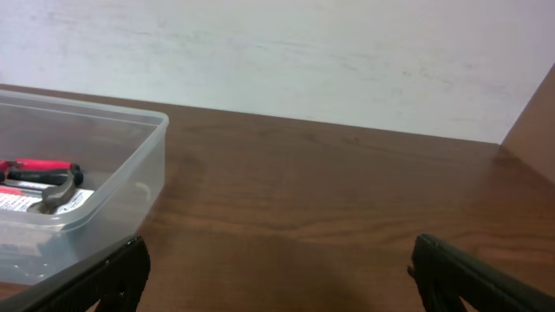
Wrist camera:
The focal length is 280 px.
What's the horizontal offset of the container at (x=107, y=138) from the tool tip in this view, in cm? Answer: About 22 cm to the left, I think.
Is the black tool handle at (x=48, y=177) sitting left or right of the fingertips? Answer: Left, that's it.
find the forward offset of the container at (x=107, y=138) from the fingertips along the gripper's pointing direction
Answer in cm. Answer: Close to 26 cm.
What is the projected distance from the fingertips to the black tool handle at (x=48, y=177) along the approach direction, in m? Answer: Something like 0.22 m.
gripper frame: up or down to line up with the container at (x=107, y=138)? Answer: The gripper should go down.
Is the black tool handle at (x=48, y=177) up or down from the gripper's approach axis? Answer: It's down.
